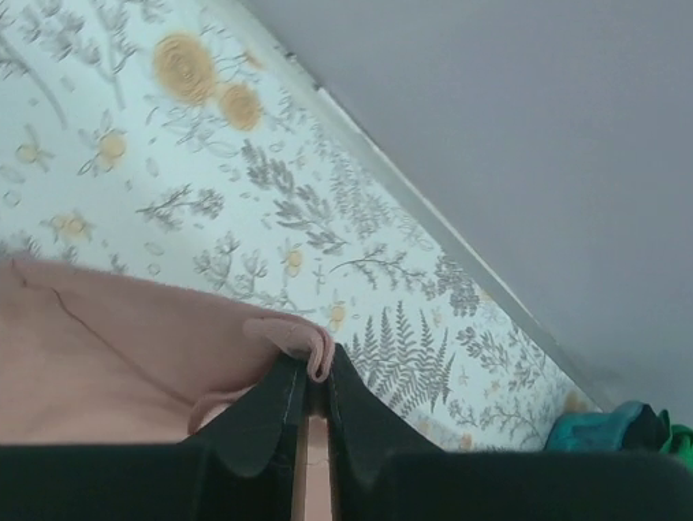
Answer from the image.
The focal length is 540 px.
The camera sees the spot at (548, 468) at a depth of 3cm.
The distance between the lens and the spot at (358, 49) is 35cm.
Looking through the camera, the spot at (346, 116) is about 41cm away.
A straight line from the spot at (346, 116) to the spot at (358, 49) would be 6cm long.
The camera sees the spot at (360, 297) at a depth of 41cm.
